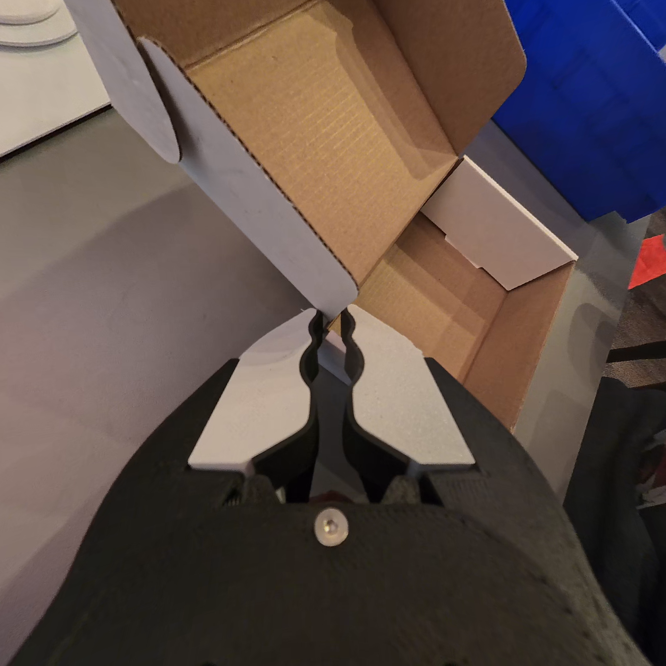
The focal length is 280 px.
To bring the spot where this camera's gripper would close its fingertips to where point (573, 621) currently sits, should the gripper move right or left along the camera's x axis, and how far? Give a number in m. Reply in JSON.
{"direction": "right", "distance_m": 0.034}

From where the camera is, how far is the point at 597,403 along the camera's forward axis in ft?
0.865

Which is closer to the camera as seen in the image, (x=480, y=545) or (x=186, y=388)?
(x=480, y=545)

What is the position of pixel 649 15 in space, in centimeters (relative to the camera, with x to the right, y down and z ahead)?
(34.4, -34.6, 30.4)

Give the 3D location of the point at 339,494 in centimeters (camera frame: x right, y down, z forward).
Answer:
(0.4, 9.3, 16.1)

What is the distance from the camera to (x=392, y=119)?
0.152 metres

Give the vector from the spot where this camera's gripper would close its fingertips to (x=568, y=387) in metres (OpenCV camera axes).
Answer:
(0.201, 0.057, 0.096)

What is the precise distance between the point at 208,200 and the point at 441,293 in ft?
0.580

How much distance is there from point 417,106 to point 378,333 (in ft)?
0.485

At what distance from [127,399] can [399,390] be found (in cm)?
13.7

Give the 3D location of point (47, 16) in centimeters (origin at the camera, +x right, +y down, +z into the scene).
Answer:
(-16.9, -18.7, 16.5)

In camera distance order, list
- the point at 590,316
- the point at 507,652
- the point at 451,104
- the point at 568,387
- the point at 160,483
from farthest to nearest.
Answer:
1. the point at 590,316
2. the point at 568,387
3. the point at 451,104
4. the point at 160,483
5. the point at 507,652

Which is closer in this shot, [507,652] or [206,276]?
[507,652]

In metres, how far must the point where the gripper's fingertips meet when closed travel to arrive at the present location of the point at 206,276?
0.083

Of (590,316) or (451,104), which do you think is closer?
(451,104)

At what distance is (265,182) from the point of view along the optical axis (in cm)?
8.3

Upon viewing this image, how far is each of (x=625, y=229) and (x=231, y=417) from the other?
0.474 m

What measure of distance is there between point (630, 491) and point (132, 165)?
411 mm

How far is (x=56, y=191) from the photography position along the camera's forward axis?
0.153m

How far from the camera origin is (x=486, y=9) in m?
0.130

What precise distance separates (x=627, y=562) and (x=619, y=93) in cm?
35.1

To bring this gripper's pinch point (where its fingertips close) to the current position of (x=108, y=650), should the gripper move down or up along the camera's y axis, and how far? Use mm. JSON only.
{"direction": "down", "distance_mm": 53}

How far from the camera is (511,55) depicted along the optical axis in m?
0.136

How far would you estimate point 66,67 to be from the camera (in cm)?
16.7

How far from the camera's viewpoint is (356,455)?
0.072m

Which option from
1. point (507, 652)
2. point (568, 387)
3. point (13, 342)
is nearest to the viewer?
point (507, 652)

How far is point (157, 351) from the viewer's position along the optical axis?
0.150 m
